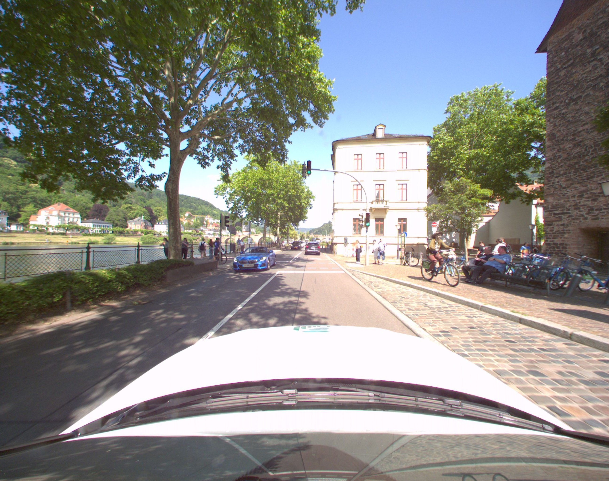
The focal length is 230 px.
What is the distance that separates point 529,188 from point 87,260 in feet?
157

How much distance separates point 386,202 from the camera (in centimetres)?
2763

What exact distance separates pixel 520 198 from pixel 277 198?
42.0m

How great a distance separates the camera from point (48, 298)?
4679 millimetres

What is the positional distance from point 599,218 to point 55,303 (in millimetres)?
21854

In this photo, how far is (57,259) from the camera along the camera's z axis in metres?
8.59

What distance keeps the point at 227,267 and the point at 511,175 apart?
124ft

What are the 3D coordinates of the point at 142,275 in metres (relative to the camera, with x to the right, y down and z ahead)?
(-5.30, 1.15, 7.24)

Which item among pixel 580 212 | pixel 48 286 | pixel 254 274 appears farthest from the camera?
pixel 580 212

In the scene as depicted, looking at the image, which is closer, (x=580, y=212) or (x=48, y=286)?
(x=48, y=286)

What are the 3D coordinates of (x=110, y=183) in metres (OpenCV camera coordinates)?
(-9.66, -2.69, 11.10)

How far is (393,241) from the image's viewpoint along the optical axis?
90.0 ft

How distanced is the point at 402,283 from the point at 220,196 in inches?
1132

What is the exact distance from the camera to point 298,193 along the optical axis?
31.8 m

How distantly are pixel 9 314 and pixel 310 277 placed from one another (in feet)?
25.7

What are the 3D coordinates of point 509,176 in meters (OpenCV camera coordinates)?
(27.22, -8.34, 30.89)

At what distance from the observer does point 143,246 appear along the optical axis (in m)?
12.8

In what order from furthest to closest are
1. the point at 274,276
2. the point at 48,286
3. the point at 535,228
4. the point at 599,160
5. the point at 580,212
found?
the point at 535,228
the point at 580,212
the point at 274,276
the point at 599,160
the point at 48,286

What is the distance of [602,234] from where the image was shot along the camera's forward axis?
41.4 ft

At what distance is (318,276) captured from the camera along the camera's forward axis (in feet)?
32.7

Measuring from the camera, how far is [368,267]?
1270 centimetres

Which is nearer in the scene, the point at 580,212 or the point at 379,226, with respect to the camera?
the point at 580,212
